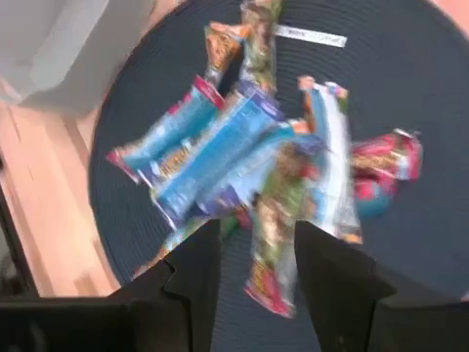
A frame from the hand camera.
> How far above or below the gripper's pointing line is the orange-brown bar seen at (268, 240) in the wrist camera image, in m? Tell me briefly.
About 0.07 m down.
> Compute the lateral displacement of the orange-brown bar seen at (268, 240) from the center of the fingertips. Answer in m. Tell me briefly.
0.02 m right, approximately.
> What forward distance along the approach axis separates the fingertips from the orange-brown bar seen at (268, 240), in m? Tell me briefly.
0.11 m from the fingertips.
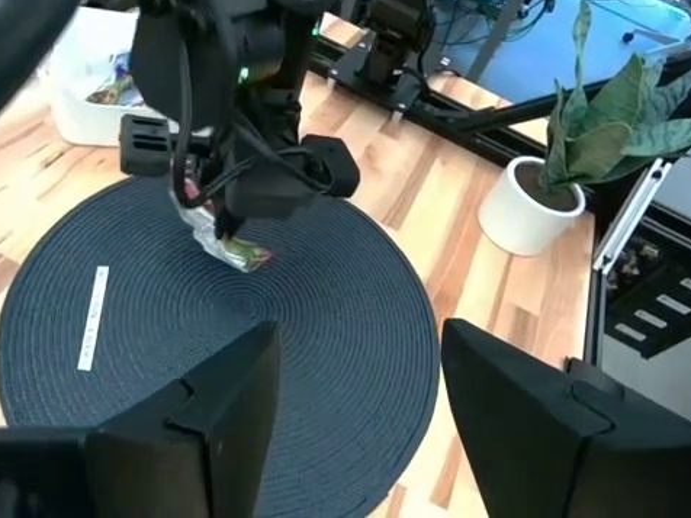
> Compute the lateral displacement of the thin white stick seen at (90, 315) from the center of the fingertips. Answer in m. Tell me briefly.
0.20 m left, approximately.
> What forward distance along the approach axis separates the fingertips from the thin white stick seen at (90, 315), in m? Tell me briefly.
0.25 m from the fingertips.
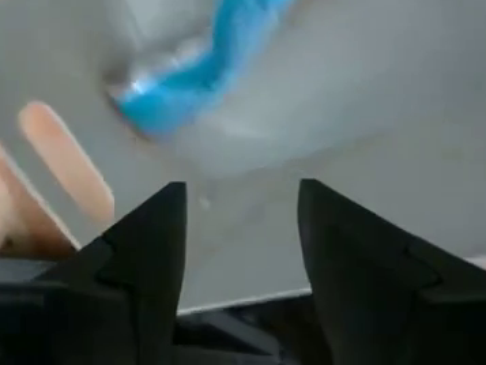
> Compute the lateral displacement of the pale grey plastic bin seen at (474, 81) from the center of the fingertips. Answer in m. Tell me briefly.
0.10 m right, approximately.
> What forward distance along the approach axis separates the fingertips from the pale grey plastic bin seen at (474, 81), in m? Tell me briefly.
0.08 m from the fingertips.
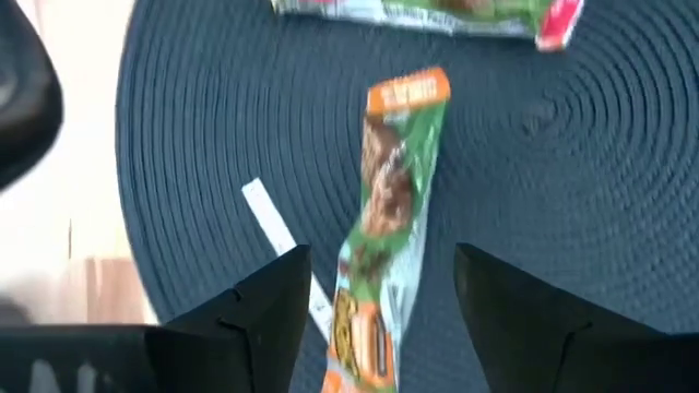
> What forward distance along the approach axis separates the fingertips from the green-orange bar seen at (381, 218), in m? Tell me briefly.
0.02 m from the fingertips.
